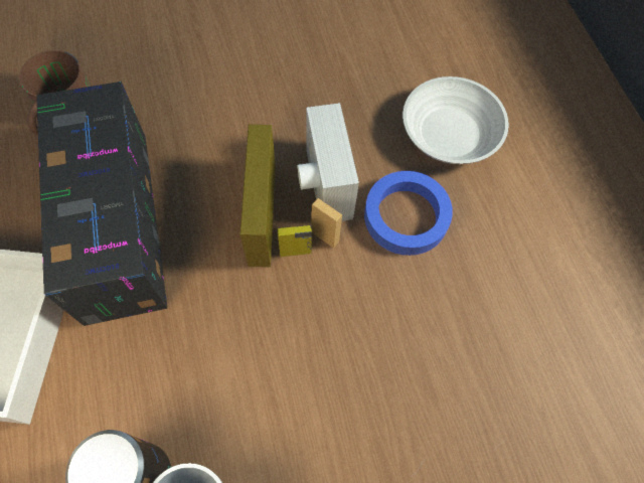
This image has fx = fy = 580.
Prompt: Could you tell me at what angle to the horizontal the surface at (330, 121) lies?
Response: 0 degrees.

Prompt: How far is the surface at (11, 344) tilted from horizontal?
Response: 0 degrees.

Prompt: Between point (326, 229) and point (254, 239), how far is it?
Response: 0.10 m.

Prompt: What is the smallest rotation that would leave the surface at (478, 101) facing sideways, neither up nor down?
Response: 41 degrees.

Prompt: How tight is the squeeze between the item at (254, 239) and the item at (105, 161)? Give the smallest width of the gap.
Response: 0.10 m.

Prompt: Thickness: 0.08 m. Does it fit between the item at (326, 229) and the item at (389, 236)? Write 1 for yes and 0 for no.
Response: 0

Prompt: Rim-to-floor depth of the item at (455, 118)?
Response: 0.03 m.

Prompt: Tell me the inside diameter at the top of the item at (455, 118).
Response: 0.13 m.

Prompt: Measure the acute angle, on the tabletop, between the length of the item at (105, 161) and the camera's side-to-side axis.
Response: 77 degrees.

